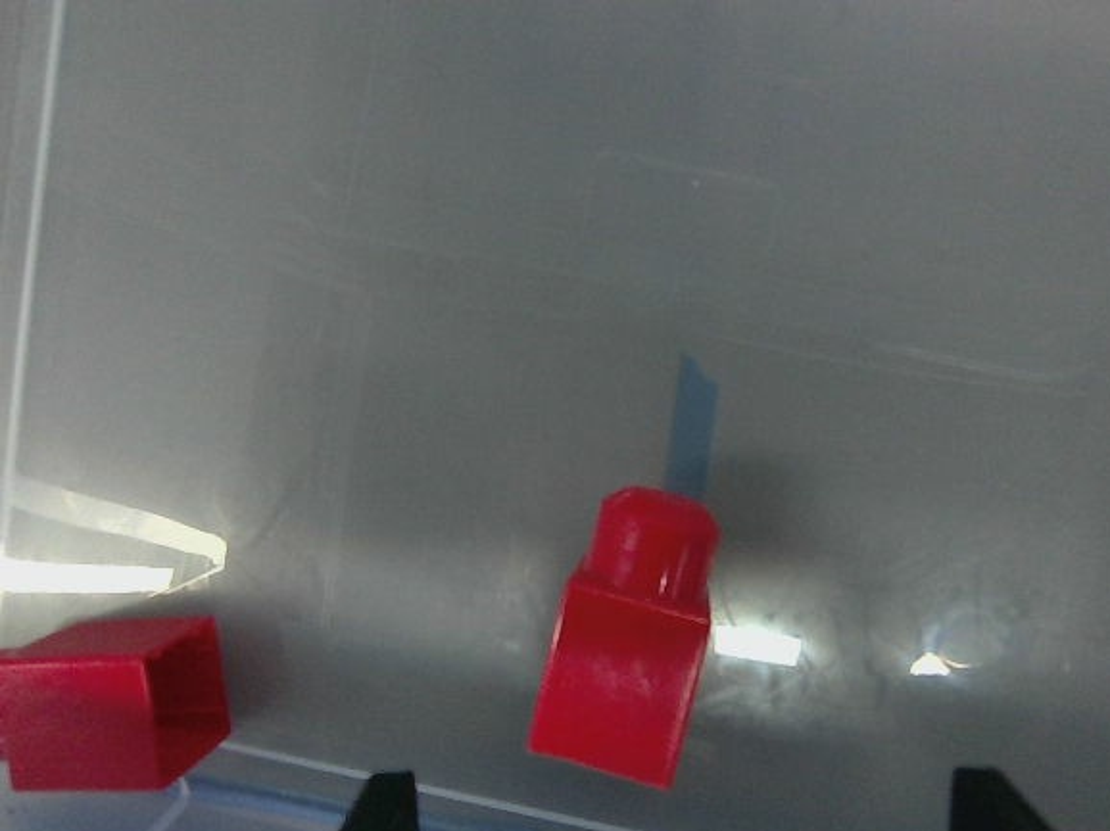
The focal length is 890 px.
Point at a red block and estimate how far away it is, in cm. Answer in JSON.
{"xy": [617, 695], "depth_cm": 18.3}
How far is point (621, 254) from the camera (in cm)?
20.9
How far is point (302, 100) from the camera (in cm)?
21.1
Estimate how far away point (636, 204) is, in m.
0.208
